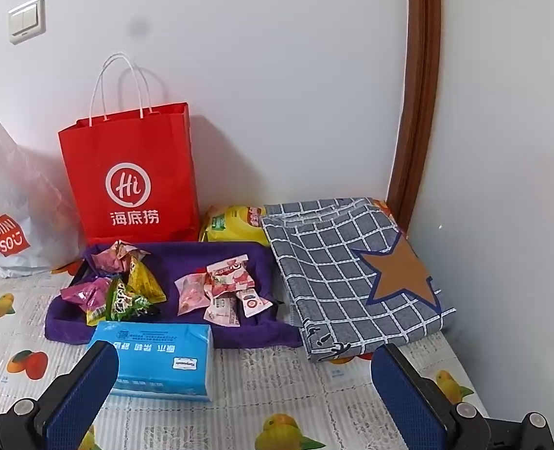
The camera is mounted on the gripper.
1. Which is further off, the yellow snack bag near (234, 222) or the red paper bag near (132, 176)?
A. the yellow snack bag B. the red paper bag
A.
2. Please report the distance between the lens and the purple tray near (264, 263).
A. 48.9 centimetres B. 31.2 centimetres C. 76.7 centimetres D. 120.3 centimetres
A.
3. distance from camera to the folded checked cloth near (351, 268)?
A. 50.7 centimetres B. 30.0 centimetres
A.
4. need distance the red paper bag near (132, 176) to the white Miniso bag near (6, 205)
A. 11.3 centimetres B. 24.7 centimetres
B.
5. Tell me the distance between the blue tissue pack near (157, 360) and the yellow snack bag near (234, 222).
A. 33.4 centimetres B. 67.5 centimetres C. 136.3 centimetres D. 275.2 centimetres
A.
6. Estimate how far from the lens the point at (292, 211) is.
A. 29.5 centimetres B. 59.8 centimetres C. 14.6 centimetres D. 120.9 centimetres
B.
